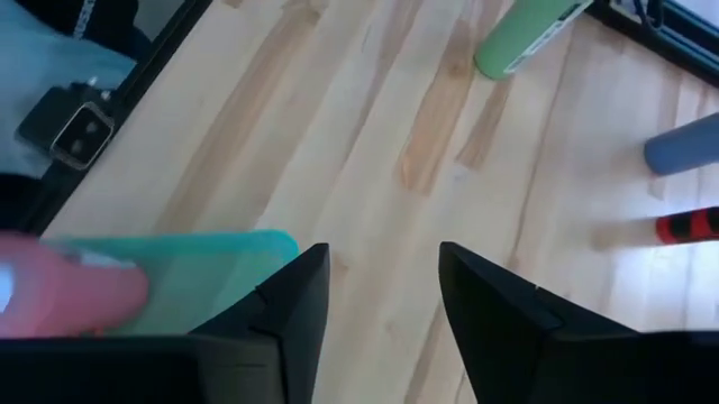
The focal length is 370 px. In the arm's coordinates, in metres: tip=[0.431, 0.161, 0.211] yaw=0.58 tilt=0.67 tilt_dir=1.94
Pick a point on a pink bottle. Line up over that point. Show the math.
Pink bottle: pixel (62, 301)
Going straight down, the gripper lands at: (328, 291)
Error right in the image: about -0.129 m
Error up in the image: about -0.012 m
Image right, in the arm's axes = (cos(yaw), sin(yaw)) = (cos(0.58), sin(0.58)) = (0.836, 0.548)
Image up, in the arm's axes = (-sin(yaw), cos(yaw)) = (-0.548, 0.836)
Move = error right * image right + error up * image up = -0.129 * (0.836, 0.548) + (-0.012) * (-0.548, 0.836) = (-0.101, -0.081) m
Goal = tip + move = (0.431, 0.161) + (-0.101, -0.081) = (0.330, 0.080) m
Distance to move = sqrt((-0.101)^2 + (-0.081)^2) = 0.129 m
Lined up to begin with (within 0.02 m)? 0.129 >= 0.02, so no
